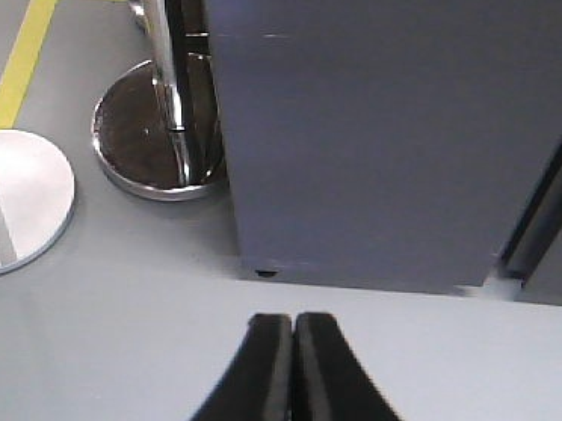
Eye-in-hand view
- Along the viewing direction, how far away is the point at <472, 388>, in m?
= 1.092
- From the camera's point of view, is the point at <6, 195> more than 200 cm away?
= no
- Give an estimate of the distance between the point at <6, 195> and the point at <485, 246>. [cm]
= 77.7
